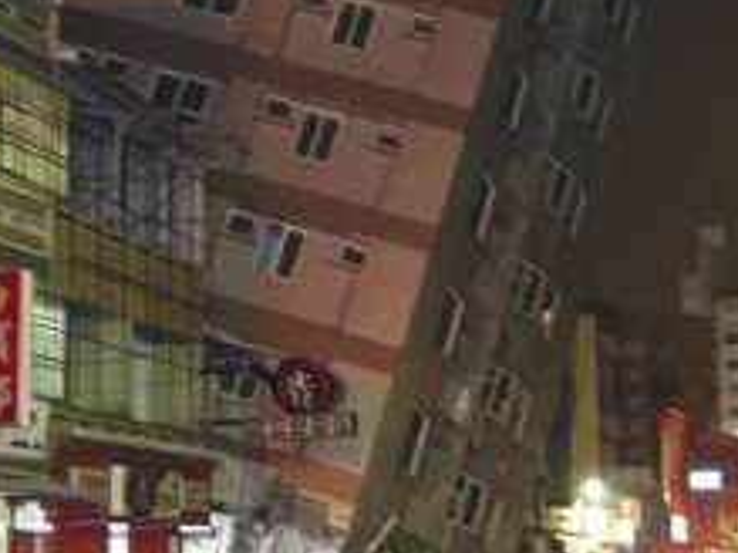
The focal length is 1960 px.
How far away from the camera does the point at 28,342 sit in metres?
30.6

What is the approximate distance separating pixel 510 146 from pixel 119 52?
12.1m

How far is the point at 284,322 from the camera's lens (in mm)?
53091

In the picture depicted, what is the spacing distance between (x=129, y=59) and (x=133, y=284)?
17468 mm

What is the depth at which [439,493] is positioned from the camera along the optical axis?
5688 centimetres

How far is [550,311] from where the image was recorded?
208 ft

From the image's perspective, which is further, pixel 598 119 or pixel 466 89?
pixel 598 119

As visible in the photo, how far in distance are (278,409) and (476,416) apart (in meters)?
12.0

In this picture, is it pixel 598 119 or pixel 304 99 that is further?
pixel 598 119

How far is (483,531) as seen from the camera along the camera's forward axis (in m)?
60.4

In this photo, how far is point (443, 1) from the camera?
179ft

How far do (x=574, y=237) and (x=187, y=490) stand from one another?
26.5 metres

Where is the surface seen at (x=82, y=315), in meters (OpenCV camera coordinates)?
(-5.66, 0.77, 38.61)

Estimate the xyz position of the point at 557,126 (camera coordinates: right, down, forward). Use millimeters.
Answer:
(5804, -4638, 60802)

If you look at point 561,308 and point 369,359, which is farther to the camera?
point 561,308

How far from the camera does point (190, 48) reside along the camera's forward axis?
5518cm

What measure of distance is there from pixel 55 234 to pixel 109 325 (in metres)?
4.21

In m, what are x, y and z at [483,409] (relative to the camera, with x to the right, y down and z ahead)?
(3.46, 4.02, 60.41)

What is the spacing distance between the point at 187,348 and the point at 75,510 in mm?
7543

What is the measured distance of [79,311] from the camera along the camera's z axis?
38442 millimetres

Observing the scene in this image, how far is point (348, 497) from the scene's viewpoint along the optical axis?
51168 mm
